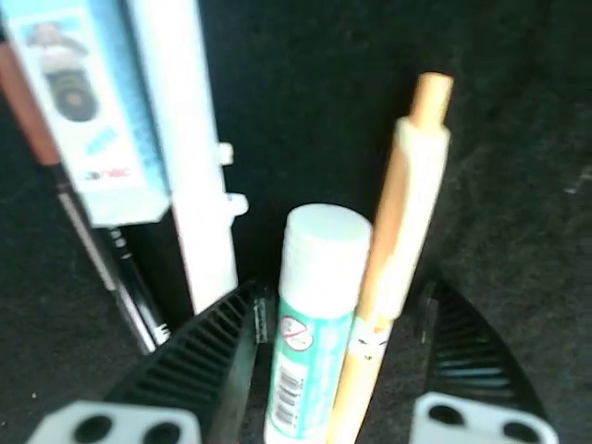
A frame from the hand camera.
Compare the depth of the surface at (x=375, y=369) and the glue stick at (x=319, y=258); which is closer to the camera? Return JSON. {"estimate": "glue stick at (x=319, y=258)"}
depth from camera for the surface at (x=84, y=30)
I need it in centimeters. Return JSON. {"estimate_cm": 9.0}
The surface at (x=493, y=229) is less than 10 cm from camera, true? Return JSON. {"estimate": false}
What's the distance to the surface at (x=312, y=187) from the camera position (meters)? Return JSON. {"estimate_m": 0.126}
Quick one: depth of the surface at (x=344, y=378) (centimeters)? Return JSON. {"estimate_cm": 15.4}
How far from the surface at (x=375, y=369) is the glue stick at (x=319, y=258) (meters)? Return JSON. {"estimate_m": 0.059}
